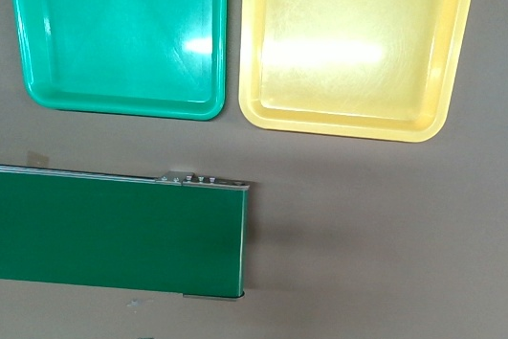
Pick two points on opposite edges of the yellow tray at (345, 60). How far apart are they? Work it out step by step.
Physical span ≈ 26.2 cm
Edges: (241, 55), (456, 63)
Span in the image = sqrt((456 - 241)^2 + (63 - 55)^2) = 215 px
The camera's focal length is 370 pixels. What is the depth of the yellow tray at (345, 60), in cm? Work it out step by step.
Distance from the camera = focal length * physical span / span in the image = 370 * 26.2 / 215 = 45.1 cm
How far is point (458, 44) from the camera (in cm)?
44.2
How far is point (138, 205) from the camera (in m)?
0.46
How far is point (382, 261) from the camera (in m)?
0.56
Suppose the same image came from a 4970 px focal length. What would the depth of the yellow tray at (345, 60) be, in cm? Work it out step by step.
Distance from the camera = focal length * physical span / span in the image = 4970 * 26.2 / 215 = 605.6 cm
